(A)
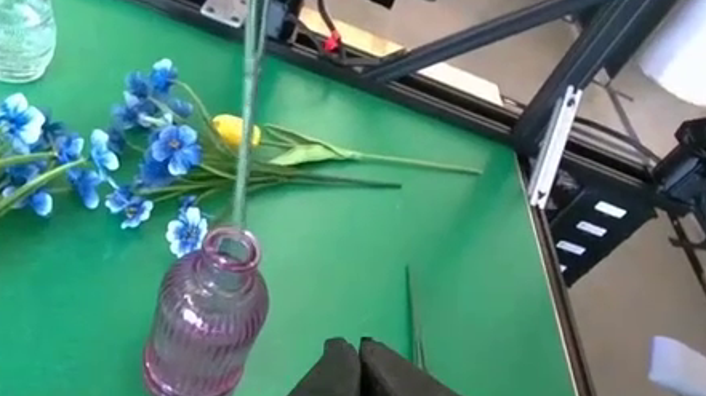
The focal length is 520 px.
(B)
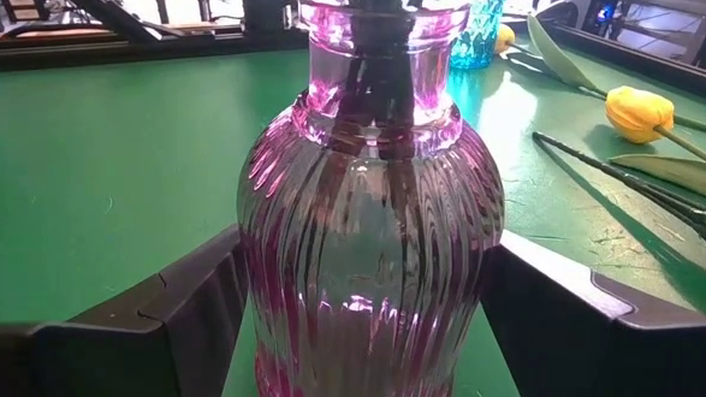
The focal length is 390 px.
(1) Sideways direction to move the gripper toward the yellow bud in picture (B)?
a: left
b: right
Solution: b
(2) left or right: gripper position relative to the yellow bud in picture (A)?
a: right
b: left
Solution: a
